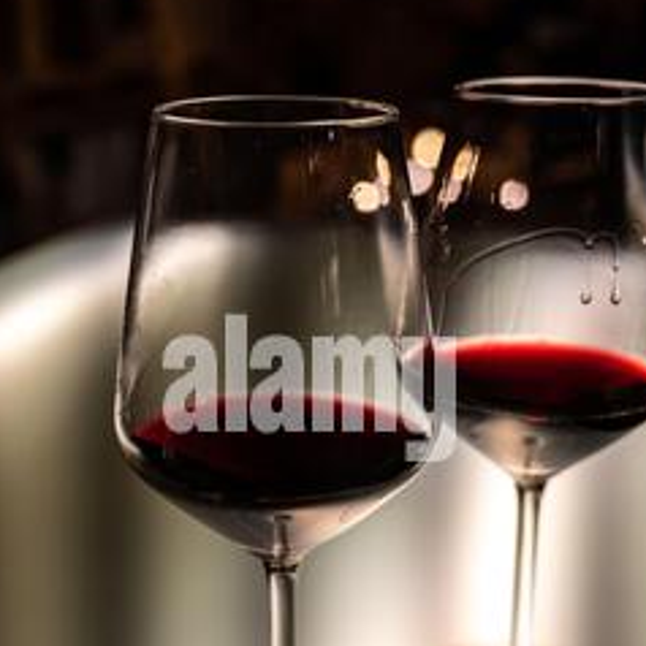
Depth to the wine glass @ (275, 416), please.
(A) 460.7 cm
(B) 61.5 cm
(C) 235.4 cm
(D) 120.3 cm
(B)

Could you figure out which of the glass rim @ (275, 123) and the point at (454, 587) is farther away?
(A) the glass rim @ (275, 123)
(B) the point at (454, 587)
(B)

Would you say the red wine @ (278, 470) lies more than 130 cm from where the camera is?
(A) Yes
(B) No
(B)

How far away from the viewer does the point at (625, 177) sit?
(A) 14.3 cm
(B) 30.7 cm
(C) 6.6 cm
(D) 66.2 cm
(D)

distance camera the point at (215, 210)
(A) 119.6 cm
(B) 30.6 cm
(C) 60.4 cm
(C)

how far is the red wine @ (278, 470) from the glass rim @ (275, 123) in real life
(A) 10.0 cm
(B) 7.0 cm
(A)

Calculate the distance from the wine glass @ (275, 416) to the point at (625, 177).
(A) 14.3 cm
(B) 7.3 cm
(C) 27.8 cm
(A)

